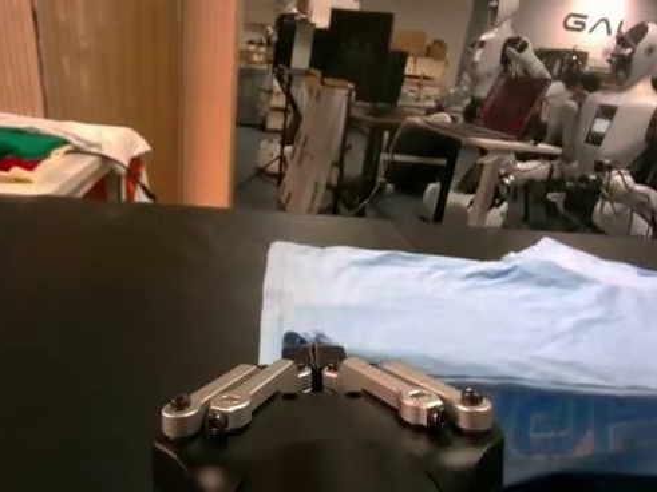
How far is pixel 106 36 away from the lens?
151.5 cm

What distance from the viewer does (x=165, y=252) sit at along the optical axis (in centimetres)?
47.9

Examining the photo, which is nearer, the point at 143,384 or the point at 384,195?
the point at 143,384

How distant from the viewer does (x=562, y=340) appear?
422 millimetres

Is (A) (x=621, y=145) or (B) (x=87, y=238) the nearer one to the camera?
(B) (x=87, y=238)

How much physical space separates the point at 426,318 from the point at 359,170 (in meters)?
2.158

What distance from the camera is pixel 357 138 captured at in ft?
8.185

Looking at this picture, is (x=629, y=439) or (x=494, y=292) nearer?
(x=629, y=439)

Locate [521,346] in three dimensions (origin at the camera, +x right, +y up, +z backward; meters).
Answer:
(0.169, -0.089, -0.400)

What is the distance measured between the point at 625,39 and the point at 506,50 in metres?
0.967

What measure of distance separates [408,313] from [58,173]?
1.974 ft

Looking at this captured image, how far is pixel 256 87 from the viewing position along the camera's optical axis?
547.2cm

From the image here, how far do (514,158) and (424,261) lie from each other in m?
1.809

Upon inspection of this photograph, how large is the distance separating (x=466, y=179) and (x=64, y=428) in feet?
10.821

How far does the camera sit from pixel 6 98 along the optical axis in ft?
4.936

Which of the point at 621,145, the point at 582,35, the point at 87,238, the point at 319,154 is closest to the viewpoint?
the point at 87,238

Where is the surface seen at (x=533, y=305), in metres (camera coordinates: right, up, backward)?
(0.216, -0.063, -0.482)

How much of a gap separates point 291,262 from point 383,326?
0.442ft

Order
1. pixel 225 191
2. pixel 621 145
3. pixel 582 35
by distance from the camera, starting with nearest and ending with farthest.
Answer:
pixel 225 191 < pixel 621 145 < pixel 582 35

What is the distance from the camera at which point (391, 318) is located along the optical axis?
1.366 ft

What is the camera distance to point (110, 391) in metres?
0.287

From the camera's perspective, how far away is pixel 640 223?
199.1 cm

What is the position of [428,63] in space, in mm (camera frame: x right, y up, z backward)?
(1357, 2488, -6094)
